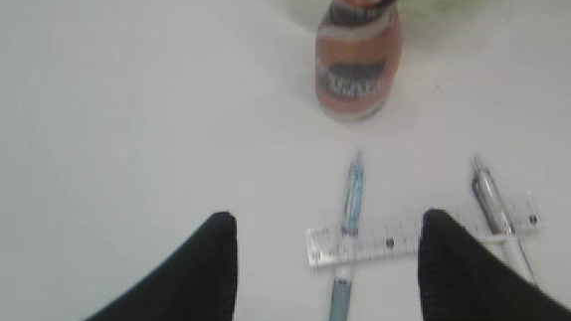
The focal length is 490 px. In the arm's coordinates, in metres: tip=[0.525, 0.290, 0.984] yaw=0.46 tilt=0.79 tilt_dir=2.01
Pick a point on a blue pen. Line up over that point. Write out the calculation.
Blue pen: pixel (343, 277)
Where the gripper would land: (313, 304)
Offset right in the picture ~ 0.019 m
Offset up in the picture ~ 0.016 m
Picture right, in the arm's axes = (cos(yaw), sin(yaw)) = (cos(0.46), sin(0.46)) = (0.896, 0.444)
Picture up, in the arm's axes = (-sin(yaw), cos(yaw)) = (-0.444, 0.896)
Move = offset right * picture right + offset up * picture up = 0.019 * (0.896, 0.444) + 0.016 * (-0.444, 0.896) = (0.010, 0.023) m
Goal = tip + move = (0.525, 0.290) + (0.010, 0.023) = (0.535, 0.313) m
Length of the move = sqrt(0.010**2 + 0.023**2) = 0.025 m
Lined up before moving (within 0.02 m)? 0.025 >= 0.02, so no
